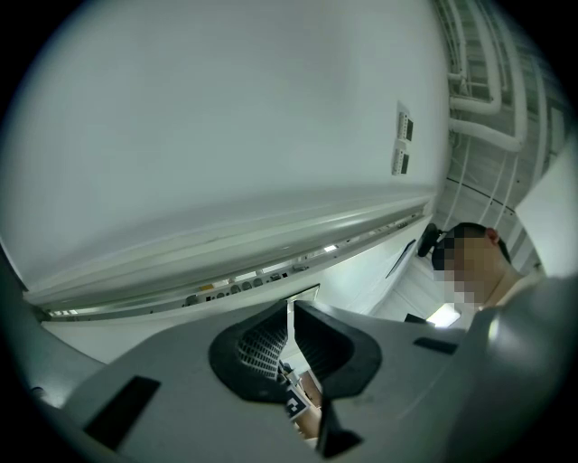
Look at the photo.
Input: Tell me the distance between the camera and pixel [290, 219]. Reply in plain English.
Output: 246 millimeters.
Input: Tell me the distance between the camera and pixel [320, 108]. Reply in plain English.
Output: 182 millimeters.
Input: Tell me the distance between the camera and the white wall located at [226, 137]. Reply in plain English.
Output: 153 millimeters.
